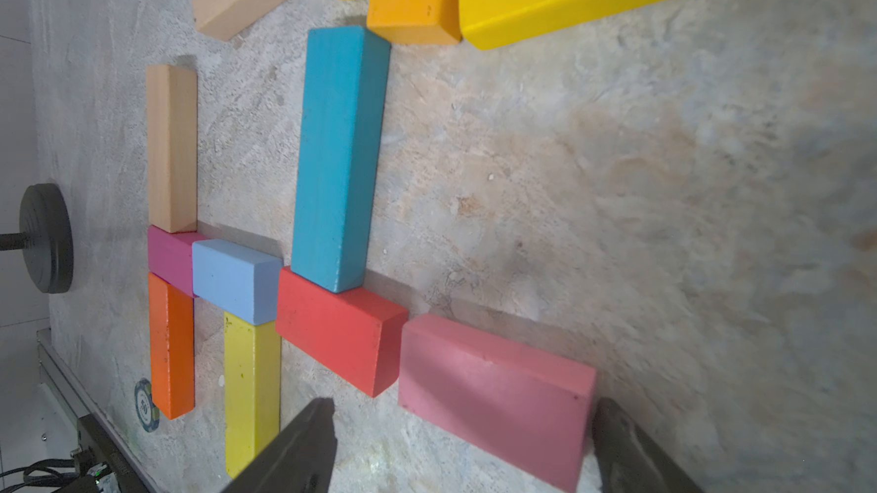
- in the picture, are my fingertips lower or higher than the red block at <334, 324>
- Lower.
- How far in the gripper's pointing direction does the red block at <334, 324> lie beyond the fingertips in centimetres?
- About 3.7 centimeters.
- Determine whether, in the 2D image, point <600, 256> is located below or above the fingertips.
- Above.
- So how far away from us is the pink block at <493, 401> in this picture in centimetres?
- About 9.7 centimeters.
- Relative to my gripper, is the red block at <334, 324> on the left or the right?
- Left.
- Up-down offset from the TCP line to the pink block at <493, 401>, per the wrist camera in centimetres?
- Up: 0.1 centimeters.
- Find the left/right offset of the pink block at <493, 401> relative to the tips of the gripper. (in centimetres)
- Right: 0.9 centimeters.
